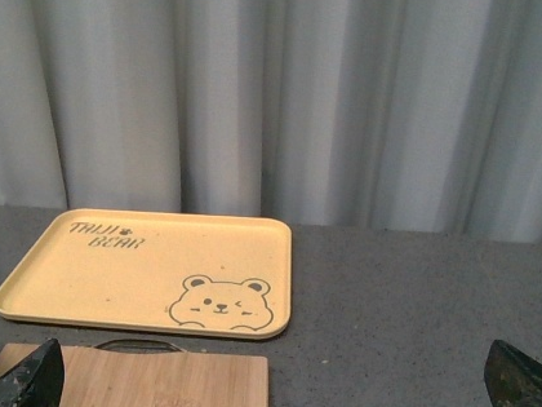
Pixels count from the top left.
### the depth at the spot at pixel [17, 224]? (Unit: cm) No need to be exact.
~68 cm.

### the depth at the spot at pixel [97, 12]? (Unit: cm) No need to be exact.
~59 cm.

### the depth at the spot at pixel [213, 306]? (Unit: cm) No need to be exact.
~54 cm.

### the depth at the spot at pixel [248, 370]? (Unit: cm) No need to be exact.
~44 cm.

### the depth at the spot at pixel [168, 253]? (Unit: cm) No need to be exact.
~63 cm.

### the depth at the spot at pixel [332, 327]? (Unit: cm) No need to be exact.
~52 cm.

